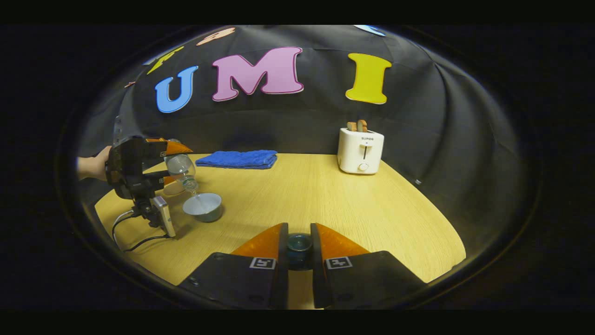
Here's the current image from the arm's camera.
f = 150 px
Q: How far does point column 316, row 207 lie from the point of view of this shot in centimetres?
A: 30.4cm
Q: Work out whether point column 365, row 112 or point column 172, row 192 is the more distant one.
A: point column 365, row 112
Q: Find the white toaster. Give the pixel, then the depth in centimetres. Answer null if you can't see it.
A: column 360, row 150, 40.8cm
